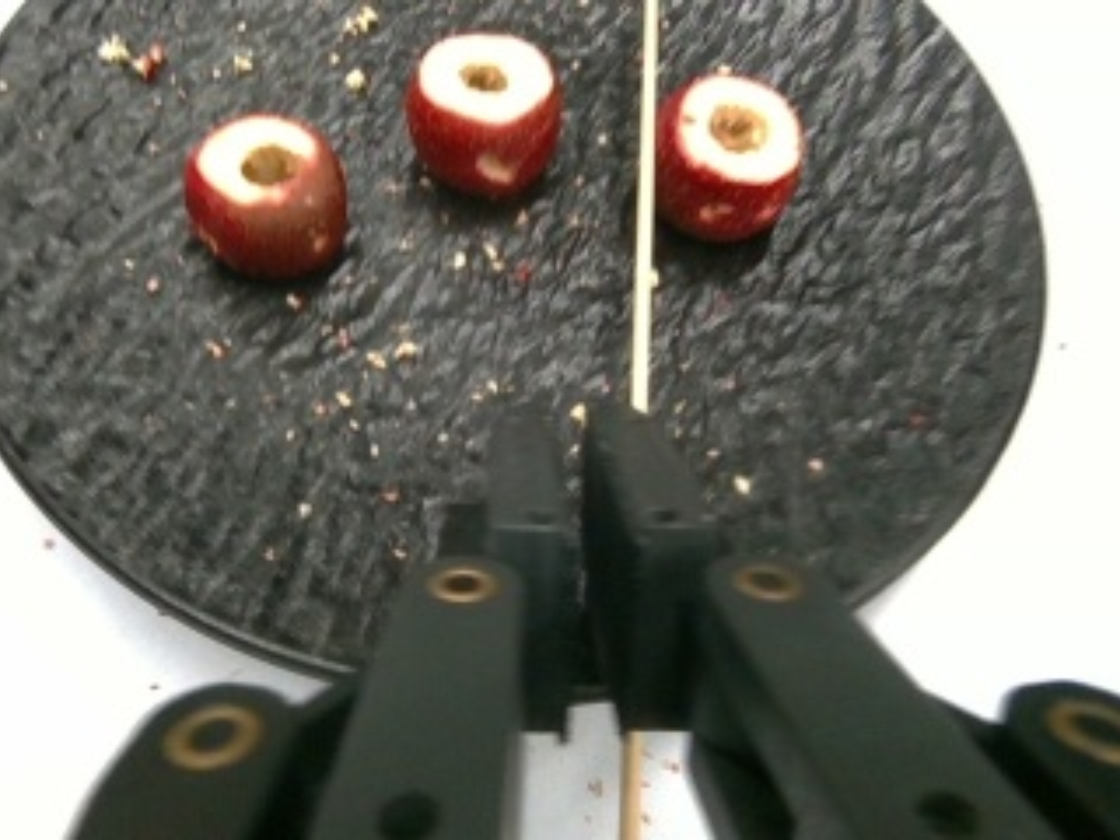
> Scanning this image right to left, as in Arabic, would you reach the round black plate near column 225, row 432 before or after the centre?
after
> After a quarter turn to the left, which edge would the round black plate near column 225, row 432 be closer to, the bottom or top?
bottom
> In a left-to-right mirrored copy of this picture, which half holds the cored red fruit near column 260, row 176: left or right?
right
